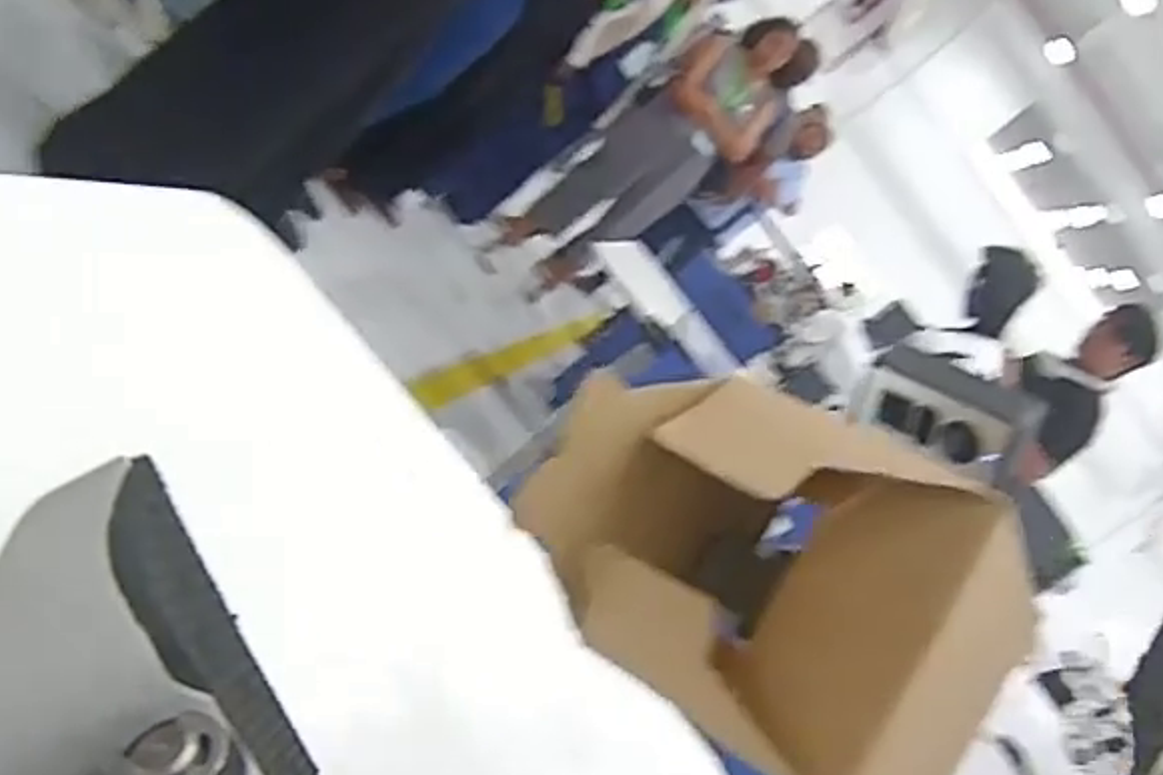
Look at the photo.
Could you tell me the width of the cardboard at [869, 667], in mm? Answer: 80 mm
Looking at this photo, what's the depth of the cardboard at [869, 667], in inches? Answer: 8.6 in
